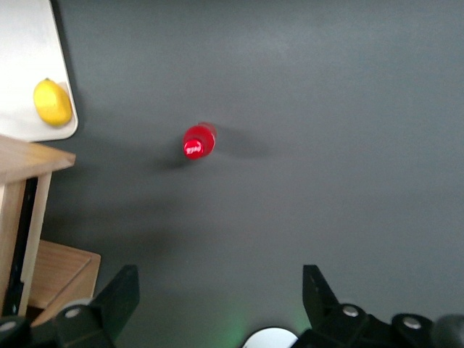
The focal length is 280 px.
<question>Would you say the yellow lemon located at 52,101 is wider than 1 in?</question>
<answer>Yes</answer>
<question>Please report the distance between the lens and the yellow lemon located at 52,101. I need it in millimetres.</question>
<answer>490 mm</answer>
